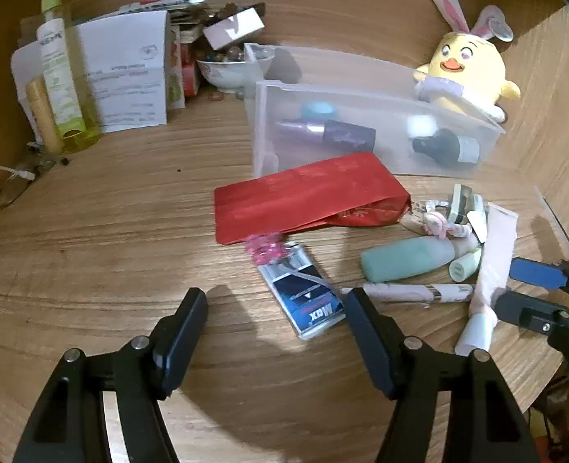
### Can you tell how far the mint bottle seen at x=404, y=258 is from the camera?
Close to 13.9 centimeters.

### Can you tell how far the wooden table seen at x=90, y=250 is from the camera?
Close to 13.4 centimeters.

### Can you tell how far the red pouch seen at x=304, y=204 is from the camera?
Close to 15.6 centimeters.

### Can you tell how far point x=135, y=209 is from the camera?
Close to 16.1 centimeters.

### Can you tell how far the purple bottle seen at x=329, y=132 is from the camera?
Close to 16.5 centimeters.

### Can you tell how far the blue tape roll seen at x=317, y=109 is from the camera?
Close to 14.8 centimeters.

